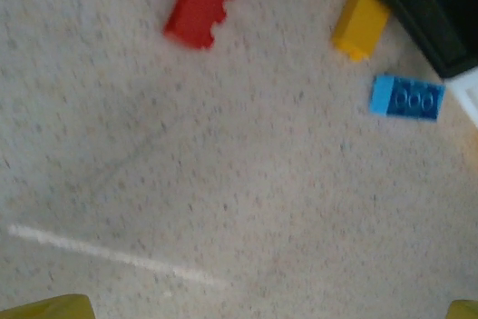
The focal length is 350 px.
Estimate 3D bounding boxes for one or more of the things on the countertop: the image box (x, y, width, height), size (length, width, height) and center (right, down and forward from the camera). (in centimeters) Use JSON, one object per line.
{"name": "blue toy block", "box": [369, 75, 76, 47], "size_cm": [6.7, 3.1, 2.4], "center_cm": [14.3, -5.3, 30.1]}

